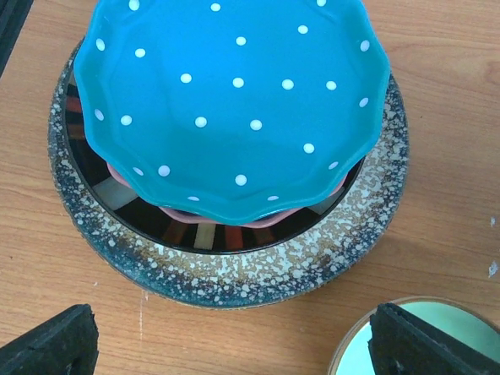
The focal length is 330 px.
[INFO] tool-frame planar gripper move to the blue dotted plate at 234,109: 0.002 metres to the right / 0.037 metres up
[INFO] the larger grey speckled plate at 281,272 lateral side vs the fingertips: right
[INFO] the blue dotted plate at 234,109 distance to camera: 0.216 metres
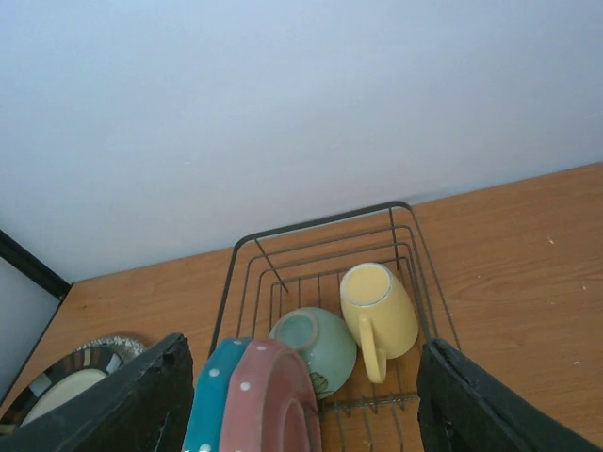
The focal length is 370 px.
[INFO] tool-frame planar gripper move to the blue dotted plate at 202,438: 0.074 metres to the left / 0.185 metres down
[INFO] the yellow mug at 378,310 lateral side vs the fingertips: right
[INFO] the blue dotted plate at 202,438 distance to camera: 0.263 metres
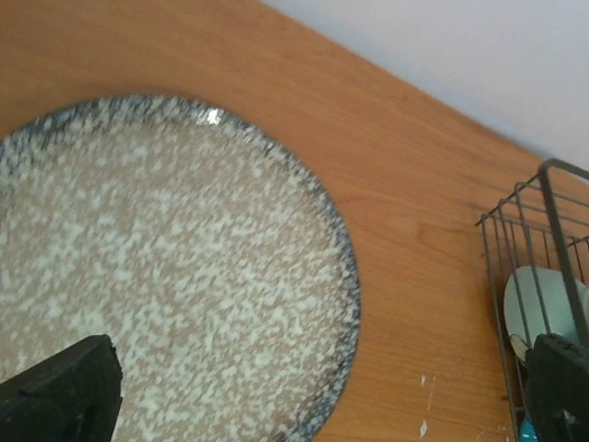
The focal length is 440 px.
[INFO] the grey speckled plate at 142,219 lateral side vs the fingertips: left
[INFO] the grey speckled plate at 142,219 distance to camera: 0.302 metres
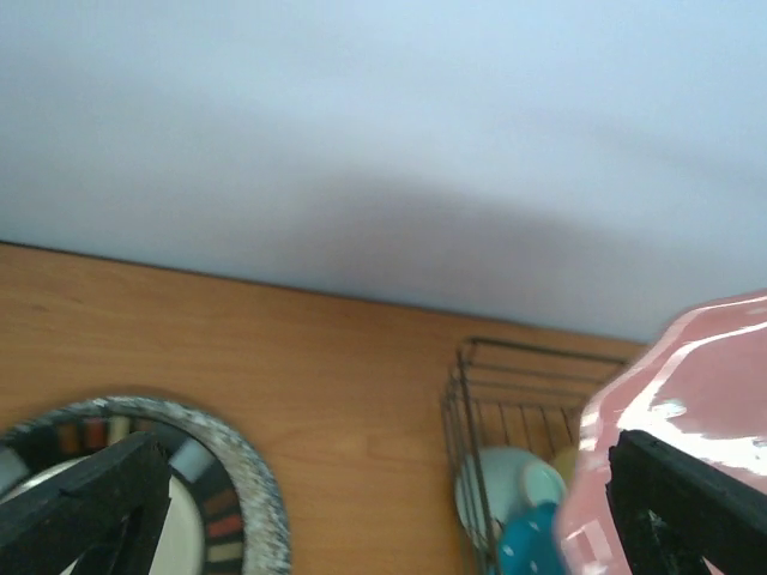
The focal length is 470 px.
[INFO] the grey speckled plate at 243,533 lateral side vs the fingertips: left
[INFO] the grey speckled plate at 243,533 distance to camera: 0.372 metres
